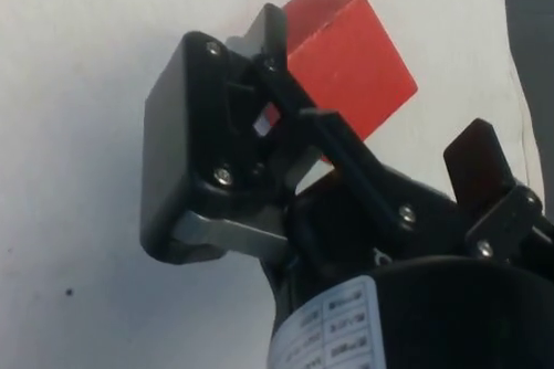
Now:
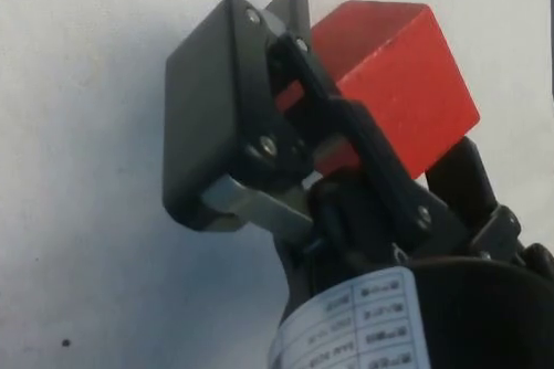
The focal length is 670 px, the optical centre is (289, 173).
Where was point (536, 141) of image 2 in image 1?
[497, 109]
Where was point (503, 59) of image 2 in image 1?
[457, 36]
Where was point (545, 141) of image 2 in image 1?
[506, 109]
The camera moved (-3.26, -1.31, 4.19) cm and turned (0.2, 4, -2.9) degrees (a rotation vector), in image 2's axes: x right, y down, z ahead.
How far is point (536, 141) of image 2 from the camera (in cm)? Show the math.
Match in image 1: (497, 109)
Lens distortion: small
Without the rotation = (497, 109) rotated by (-0.2, -4, 2.9) degrees = (450, 122)
Parallax in x = 450 - 536 = -86 px
Pixels from centre = 450 - 289 = 161 px
Depth = (focal length * move right - pixels from centre * move ahead) / parallax = (670 * (-3.26) - 161 * 4.19) / (-86) = (-2184.2 - 674.59) / (-86) = -2858.79 / (-86) = 33.2 cm
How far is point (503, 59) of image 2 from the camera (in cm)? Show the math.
Match in image 1: (457, 36)
Lens distortion: small
Without the rotation = (457, 36) rotated by (-0.2, -4, 2.9) degrees = (414, 48)
Parallax in x = 414 - 503 = -89 px
Pixels from centre = 414 - 289 = 125 px
Depth = (focal length * move right - pixels from centre * move ahead) / parallax = (670 * (-3.26) - 125 * 4.19) / (-89) = (-2184.2 - 523.75) / (-89) = -2707.95 / (-89) = 30.4 cm
